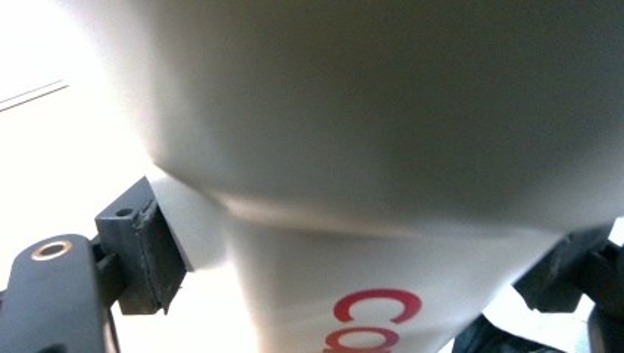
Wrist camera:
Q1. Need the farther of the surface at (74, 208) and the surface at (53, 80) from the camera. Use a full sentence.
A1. Of the surface at (74, 208) and the surface at (53, 80), the more distant from the viewpoint is the surface at (53, 80).

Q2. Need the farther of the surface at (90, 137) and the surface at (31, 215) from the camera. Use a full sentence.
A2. Of the surface at (90, 137) and the surface at (31, 215), the more distant from the viewpoint is the surface at (90, 137).

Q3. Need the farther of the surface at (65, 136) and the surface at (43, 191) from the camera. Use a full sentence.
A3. Of the surface at (65, 136) and the surface at (43, 191), the more distant from the viewpoint is the surface at (65, 136).

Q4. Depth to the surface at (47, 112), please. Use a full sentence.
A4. The depth at the surface at (47, 112) is 22.5 cm.

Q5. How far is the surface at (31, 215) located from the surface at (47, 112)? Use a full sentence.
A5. The distance separating the surface at (31, 215) and the surface at (47, 112) is roughly 10.3 cm.

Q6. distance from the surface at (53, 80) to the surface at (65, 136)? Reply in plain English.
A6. Straight-line distance, the surface at (53, 80) to the surface at (65, 136): 5.9 cm.

